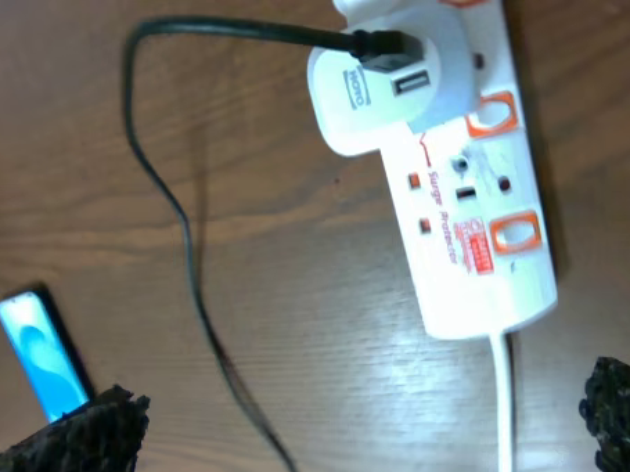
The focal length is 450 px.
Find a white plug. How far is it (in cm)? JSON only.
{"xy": [370, 103], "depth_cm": 17.8}
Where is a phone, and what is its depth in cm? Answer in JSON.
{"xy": [25, 310], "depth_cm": 39.3}
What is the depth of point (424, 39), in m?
0.17
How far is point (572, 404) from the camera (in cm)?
23.8
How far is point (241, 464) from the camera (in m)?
0.35
